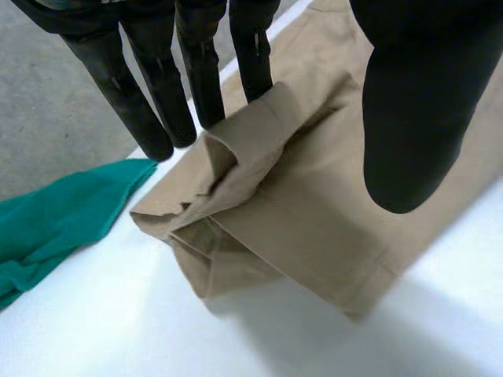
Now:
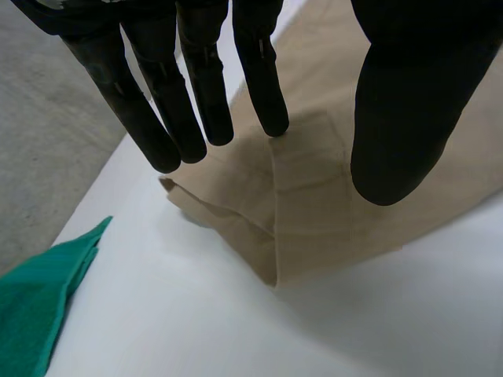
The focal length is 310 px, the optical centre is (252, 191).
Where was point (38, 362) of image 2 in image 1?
[103, 228]
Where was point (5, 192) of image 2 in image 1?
[99, 113]
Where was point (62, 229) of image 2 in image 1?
[130, 154]
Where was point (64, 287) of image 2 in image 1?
[128, 187]
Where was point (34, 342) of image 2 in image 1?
[102, 215]
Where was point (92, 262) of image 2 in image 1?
[150, 177]
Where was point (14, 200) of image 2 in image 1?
[103, 122]
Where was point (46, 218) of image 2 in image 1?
[121, 142]
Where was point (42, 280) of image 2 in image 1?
[114, 179]
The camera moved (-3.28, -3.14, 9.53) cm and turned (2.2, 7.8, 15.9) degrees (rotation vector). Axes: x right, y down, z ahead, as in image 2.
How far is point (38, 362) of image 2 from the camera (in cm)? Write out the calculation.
In image 1: (103, 228)
Lens distortion: small
Corrected for the turn = (103, 228) rotated by (-2.2, -7.8, -15.9) degrees = (66, 292)
Disparity in y = 292 - 362 = -70 px
Pixels from centre = 292 - 191 = 101 px
Depth = (focal length · move down - pixels from centre · move ahead) / disparity = (310 · (-3.14) - 101 · 9.53) / (-70) = (-973.4 - 962.53) / (-70) = -1935.93 / (-70) = 27.7 cm
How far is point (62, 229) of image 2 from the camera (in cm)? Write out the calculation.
In image 1: (130, 154)
Lens distortion: small
Corrected for the turn = (130, 154) rotated by (-2.2, -7.8, -15.9) degrees = (75, 207)
Disparity in y = 207 - 229 = -22 px
Pixels from centre = 207 - 191 = 16 px
Depth = (focal length · move down - pixels from centre · move ahead) / disparity = (310 · (-3.14) - 16 · 9.53) / (-22) = (-973.4 - 152.48) / (-22) = -1125.88 / (-22) = 51.2 cm
